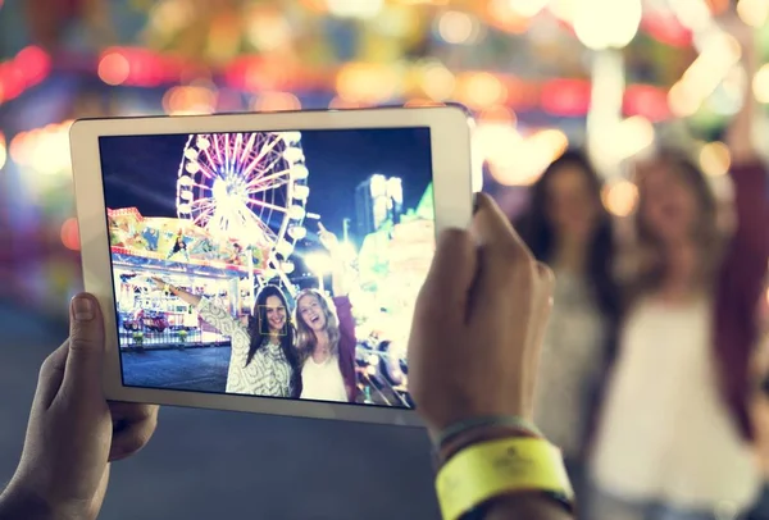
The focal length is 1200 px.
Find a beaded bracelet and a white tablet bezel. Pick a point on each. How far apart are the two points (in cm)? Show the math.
Beaded bracelet: pixel (486, 424), depth ≈ 66.6 cm
White tablet bezel: pixel (346, 119), depth ≈ 74.0 cm
Offset across the image ≈ 19.5 cm
Depth offset = 74.0 - 66.6 = 7.4 cm
Straight-line distance = √(offset across the image² + depth offset²) = √(19.5² + 7.4²) = 20.9 cm
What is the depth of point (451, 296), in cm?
67.7
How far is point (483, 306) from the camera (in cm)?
67.6
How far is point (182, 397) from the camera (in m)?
0.818
